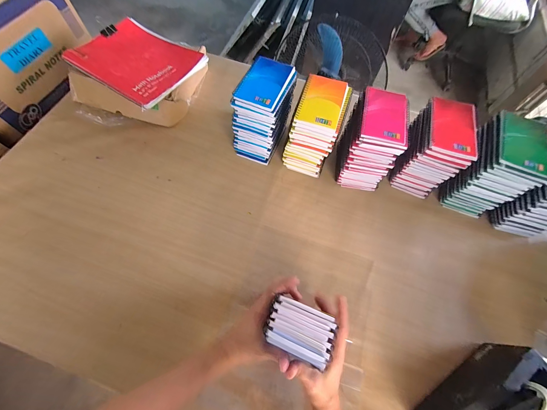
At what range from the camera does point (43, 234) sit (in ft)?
1.64

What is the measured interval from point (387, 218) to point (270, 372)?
15.72 inches

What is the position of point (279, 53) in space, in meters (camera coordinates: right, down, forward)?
(0.054, -1.341, 2.152)

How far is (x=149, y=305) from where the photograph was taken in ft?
1.48

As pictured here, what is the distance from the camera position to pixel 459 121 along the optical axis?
462 mm

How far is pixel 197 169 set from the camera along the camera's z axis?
58.9 cm

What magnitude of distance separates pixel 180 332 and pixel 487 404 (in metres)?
0.48

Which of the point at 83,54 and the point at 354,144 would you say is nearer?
the point at 354,144

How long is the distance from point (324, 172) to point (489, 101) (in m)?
2.42

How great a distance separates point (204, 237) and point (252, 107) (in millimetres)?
285

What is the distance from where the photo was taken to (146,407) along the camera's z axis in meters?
0.31

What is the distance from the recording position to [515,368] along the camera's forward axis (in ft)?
1.19

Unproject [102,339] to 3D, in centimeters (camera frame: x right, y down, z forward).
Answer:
(-30.0, 23.6, 42.7)

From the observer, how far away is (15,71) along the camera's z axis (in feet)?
2.22

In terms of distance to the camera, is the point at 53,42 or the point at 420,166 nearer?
the point at 420,166

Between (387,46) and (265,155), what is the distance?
1858mm

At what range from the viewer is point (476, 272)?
1.732ft

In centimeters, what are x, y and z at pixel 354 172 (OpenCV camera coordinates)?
(17.9, -7.2, 53.4)

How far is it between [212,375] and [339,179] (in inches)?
17.54

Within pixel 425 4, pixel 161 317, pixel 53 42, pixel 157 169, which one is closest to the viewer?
pixel 161 317

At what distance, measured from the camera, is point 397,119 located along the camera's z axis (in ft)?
1.53

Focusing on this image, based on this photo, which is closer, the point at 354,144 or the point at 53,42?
the point at 354,144

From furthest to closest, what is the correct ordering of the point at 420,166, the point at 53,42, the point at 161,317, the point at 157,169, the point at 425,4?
the point at 425,4
the point at 53,42
the point at 157,169
the point at 420,166
the point at 161,317
